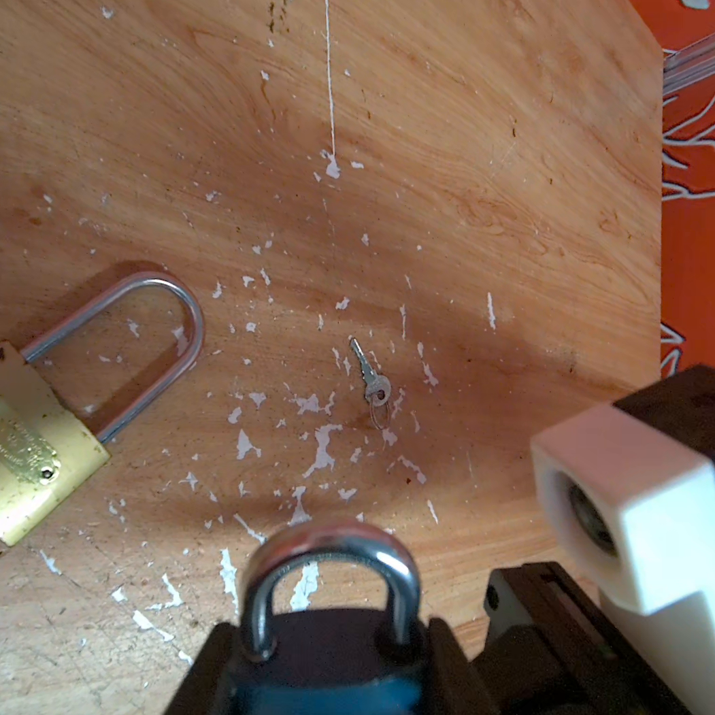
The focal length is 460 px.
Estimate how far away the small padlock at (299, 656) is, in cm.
8.2
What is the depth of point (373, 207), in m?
0.296
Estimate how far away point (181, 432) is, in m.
0.218
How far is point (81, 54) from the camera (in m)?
0.196
